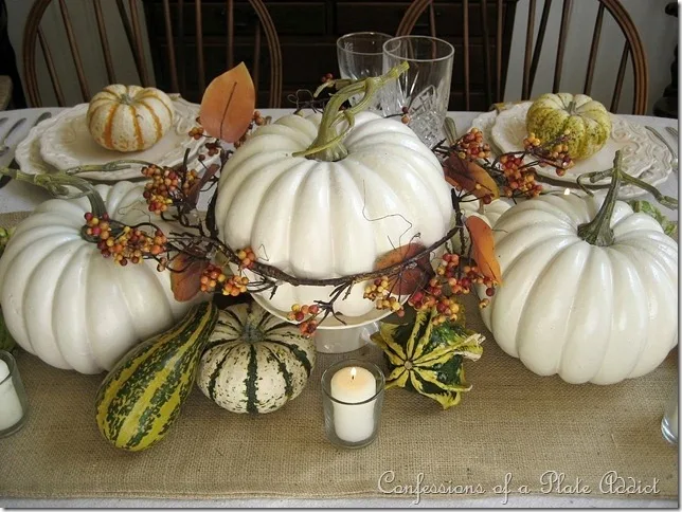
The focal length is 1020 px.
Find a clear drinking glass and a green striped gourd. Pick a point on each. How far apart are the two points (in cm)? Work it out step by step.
Clear drinking glass: pixel (419, 84), depth ≈ 117.8 cm
Green striped gourd: pixel (153, 382), depth ≈ 84.7 cm
Gap in the image plane ≈ 39.2 cm
Depth gap = 117.8 − 84.7 = 33.1 cm
Distance = √(gap in the image plane² + depth gap²) = √(39.2² + 33.1²) = 51.3 cm
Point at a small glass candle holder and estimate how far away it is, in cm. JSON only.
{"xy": [353, 402], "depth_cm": 83.6}
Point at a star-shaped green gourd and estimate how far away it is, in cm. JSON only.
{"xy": [429, 357], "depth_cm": 88.3}
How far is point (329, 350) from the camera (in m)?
0.962
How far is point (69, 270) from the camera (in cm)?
87.5
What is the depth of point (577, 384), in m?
0.927
